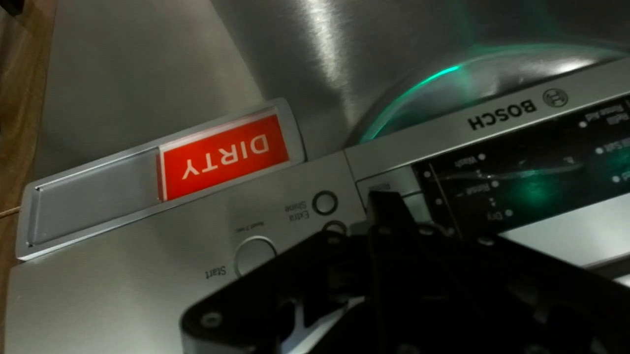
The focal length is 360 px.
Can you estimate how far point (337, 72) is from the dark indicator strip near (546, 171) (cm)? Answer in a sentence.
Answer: The real-world distance between the dark indicator strip near (546, 171) and point (337, 72) is approximately 13.4cm.
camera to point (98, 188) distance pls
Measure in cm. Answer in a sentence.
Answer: Point (98, 188) sits 22.0cm from the camera.
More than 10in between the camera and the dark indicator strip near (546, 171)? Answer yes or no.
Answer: No.
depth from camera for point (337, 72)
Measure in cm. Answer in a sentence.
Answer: Point (337, 72) appears at a camera distance of 23.8cm.
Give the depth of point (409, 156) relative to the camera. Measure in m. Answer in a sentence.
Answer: Relative to the camera, point (409, 156) sits at a depth of 0.185m.
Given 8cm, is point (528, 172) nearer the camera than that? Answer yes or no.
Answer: No.
